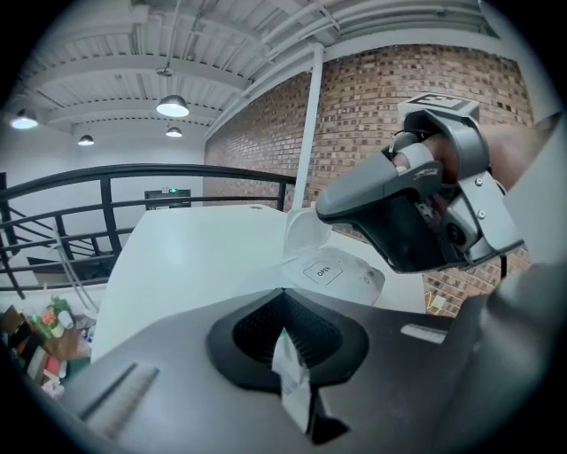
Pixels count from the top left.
Tell me the distance between the camera and the spot at pixel x=172, y=152. -> 392 centimetres
Tell me the distance between the camera and the spot at pixel x=336, y=130. -> 101 centimetres
Tell me the distance between the camera and the spot at pixel x=381, y=220. -> 9 centimetres
Tell me the distance between the camera and the spot at pixel x=254, y=191. -> 207 centimetres
Tell me the distance between the camera and the spot at pixel x=219, y=143. -> 337 centimetres
Tell me the distance between the camera and the spot at pixel x=231, y=126. -> 266 centimetres
What distance separates the spot at pixel x=277, y=135 from the camera? -> 157 centimetres
